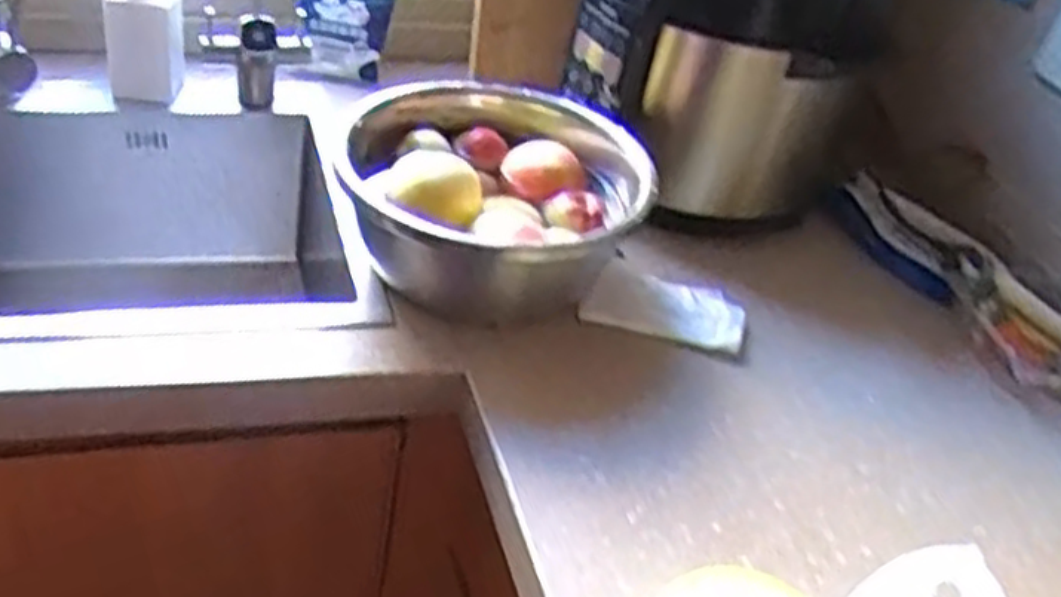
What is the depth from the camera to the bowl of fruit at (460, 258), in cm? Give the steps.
Edges: (336, 175), (656, 175)
Physical span across the view ~ 28.8 cm
Apparent span = 656 - 336 = 320 px
Focal length ~ 980 px
Depth = focal length * physical span / apparent span = 980 * 28.8 / 320 = 88.2 cm
